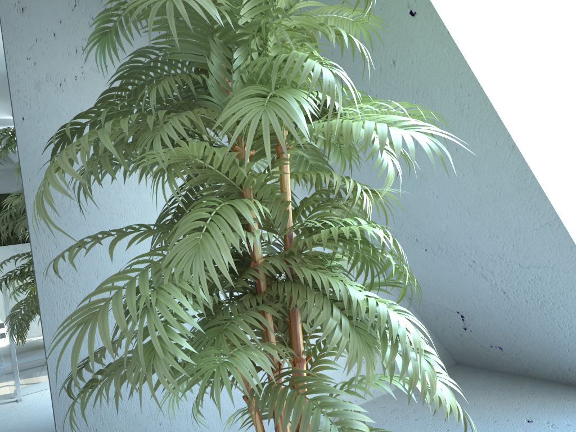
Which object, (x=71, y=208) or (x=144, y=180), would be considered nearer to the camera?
(x=71, y=208)

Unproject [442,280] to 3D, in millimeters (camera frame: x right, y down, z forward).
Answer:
(785, 330, 2537)

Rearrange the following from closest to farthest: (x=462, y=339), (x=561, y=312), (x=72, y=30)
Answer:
(x=72, y=30)
(x=561, y=312)
(x=462, y=339)

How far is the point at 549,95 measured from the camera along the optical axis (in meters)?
1.83

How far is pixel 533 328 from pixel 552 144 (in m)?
0.98

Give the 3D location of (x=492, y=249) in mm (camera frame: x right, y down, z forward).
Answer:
(876, 143, 2137)

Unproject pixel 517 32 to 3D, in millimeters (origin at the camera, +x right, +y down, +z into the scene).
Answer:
(805, -645, 1752)

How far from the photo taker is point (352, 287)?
102 cm

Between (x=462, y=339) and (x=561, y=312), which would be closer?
(x=561, y=312)

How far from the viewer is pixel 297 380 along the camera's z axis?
1058 mm

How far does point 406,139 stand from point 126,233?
23.3 inches

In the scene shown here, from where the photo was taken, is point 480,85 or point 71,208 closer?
point 480,85

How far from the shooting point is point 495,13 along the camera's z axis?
1.69m

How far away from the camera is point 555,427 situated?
209 centimetres

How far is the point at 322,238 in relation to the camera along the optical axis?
102 centimetres

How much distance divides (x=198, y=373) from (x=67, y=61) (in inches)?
63.0

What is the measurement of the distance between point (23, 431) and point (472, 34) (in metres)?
2.08

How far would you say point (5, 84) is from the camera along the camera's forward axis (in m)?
1.88

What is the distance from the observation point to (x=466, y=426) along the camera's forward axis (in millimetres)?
1229

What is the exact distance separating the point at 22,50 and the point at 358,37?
4.31ft

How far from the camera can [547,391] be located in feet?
8.12

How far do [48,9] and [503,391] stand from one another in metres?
2.73

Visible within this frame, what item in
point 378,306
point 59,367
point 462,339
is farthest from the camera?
point 462,339
